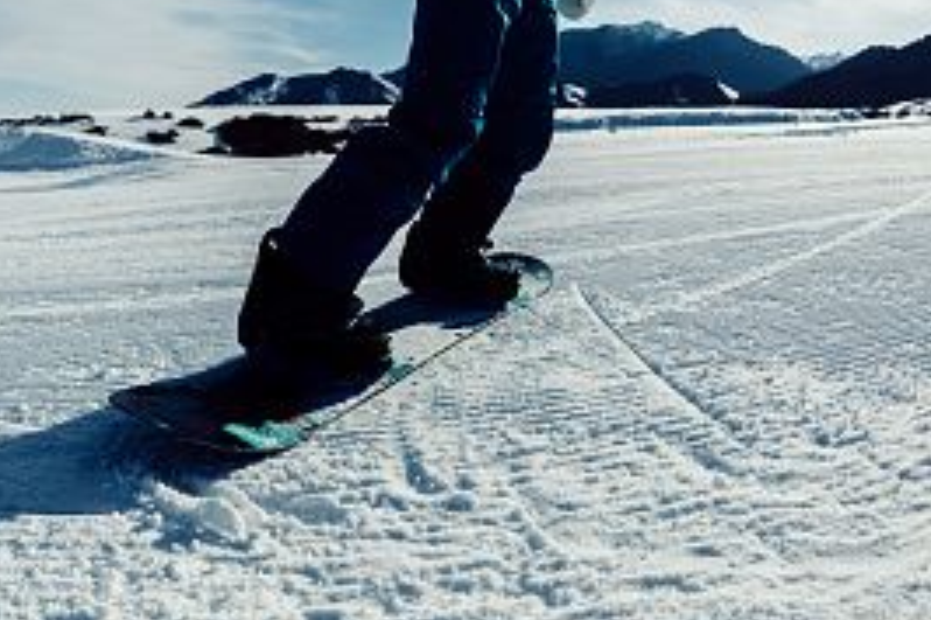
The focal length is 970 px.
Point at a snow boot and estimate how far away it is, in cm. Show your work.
Position in the image: (309, 320)
Edge pixels: (253, 281), (383, 373)
Apparent size = √((383 − 253)² + (373 − 281)²) = 159 px
Physical size ≈ 30.4 cm
Distance = focal length × physical size ÷ apparent size = 970 × 30.4 ÷ 159 = 185.5 cm
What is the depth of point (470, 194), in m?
2.528
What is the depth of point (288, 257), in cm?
188.4
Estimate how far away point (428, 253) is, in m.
2.537
